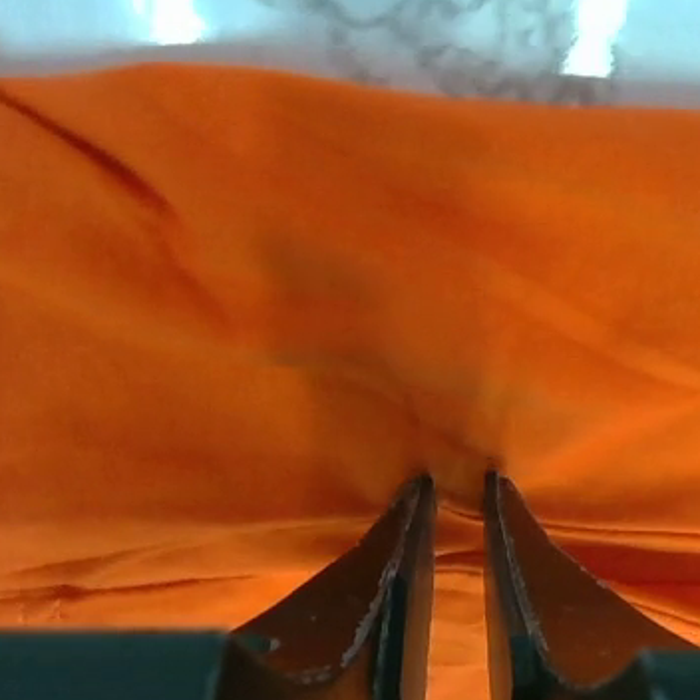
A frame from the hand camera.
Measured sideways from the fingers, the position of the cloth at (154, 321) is 4.5 centimeters to the left.
